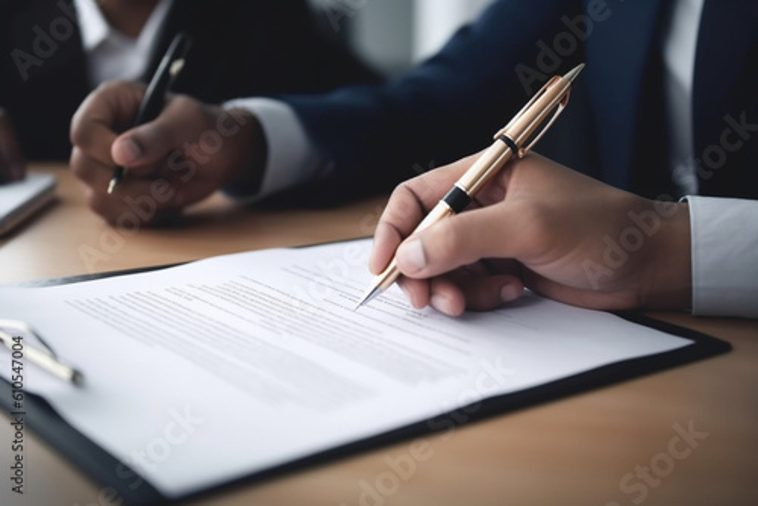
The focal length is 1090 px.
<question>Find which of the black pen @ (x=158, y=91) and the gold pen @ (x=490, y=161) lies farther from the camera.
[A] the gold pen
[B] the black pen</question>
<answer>B</answer>
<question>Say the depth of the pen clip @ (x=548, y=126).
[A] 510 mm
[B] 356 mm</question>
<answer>A</answer>
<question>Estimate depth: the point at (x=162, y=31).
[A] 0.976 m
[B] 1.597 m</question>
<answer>A</answer>
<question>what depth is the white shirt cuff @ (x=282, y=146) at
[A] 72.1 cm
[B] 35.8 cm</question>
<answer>A</answer>
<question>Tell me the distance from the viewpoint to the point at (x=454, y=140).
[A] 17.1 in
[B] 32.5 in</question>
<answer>B</answer>
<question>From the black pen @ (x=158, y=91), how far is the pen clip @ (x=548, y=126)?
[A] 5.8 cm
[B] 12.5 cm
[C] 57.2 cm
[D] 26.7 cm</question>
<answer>D</answer>
